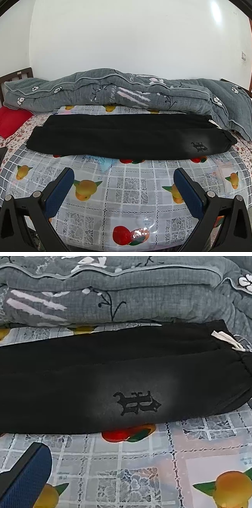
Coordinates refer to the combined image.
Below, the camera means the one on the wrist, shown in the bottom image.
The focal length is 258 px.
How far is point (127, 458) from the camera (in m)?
0.332
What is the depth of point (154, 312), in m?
0.636
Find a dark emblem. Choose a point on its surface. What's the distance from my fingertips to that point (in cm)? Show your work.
Where the fingertips would meet: at (163, 443), depth ≈ 12.9 cm
Dark emblem: at (136, 403), depth ≈ 40.6 cm
Ahead = object depth − fingertip depth = 40.6 − 12.9 = 27.7 cm
Right of the fingertips ≈ -4.0 cm
Down from the fingertips ≈ 1.3 cm
Straight-line distance = √(ahead² + right² + down²) = √(27.7² + (-4.0)² + 1.3²) = 28.0 cm
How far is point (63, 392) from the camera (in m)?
0.414
